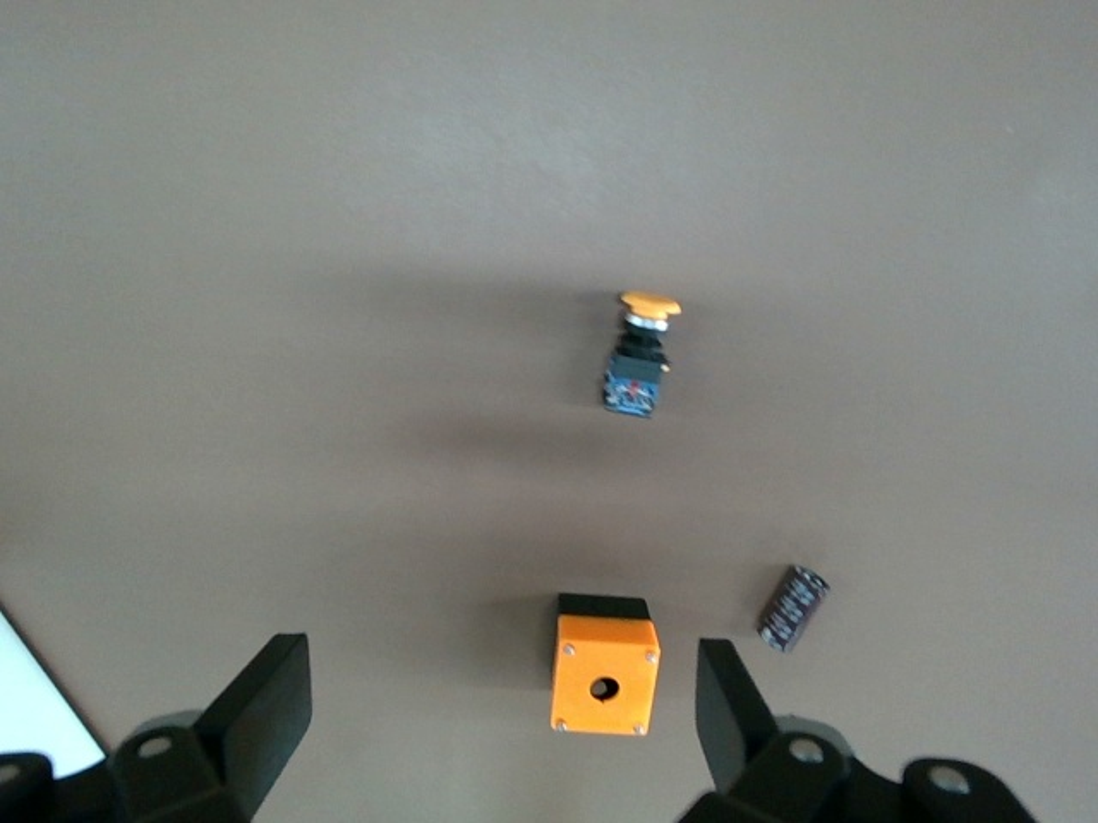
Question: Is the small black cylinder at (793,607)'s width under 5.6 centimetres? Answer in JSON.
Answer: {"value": true}

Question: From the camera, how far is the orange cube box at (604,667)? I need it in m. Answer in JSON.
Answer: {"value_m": 0.475}

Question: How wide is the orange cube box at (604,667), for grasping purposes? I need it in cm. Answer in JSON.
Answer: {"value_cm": 7.6}

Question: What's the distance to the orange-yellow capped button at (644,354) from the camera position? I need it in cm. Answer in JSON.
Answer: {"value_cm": 44.4}

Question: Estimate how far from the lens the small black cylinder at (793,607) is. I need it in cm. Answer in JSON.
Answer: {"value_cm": 50.9}

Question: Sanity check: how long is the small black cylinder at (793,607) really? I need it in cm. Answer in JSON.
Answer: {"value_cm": 6.8}

